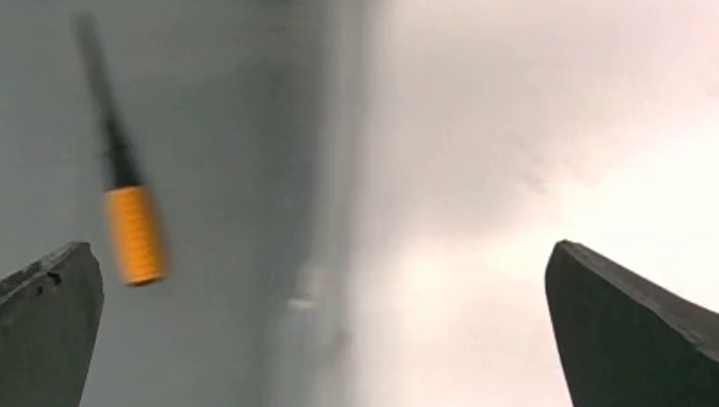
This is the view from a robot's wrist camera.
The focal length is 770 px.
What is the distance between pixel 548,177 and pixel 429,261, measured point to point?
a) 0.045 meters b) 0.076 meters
b)

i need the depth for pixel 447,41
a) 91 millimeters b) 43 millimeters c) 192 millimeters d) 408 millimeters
d)

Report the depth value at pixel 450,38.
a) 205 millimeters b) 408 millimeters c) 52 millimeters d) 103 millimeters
b)

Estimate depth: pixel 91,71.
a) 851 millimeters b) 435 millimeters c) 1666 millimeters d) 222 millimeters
b)

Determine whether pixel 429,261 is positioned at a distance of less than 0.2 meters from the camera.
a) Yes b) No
b)

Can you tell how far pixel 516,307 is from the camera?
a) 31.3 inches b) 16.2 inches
b)

